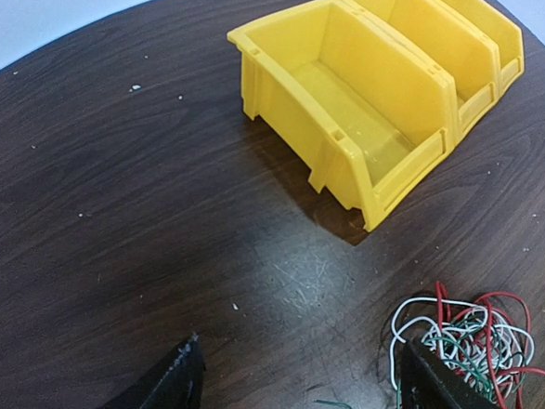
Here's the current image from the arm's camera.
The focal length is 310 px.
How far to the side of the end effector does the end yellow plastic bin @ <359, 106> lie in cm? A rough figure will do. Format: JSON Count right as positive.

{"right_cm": 6}

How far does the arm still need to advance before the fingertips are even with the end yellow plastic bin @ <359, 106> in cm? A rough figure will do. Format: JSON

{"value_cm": 24}

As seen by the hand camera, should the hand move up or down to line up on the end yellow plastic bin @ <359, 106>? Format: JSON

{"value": "up"}

